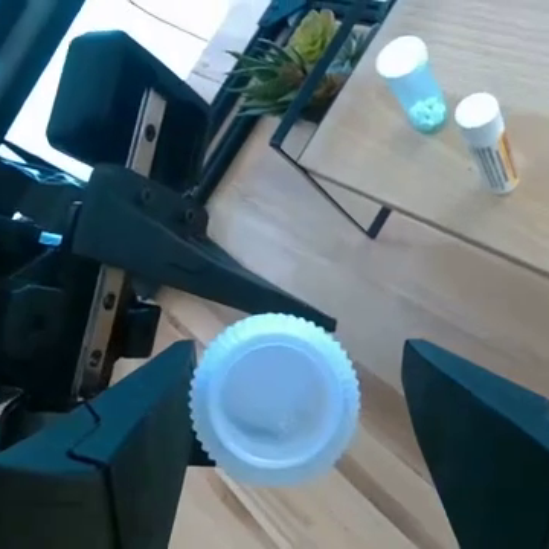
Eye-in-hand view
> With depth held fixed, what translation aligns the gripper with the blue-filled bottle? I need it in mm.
65 mm to the right, 72 mm up
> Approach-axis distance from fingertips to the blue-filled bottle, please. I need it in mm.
196 mm
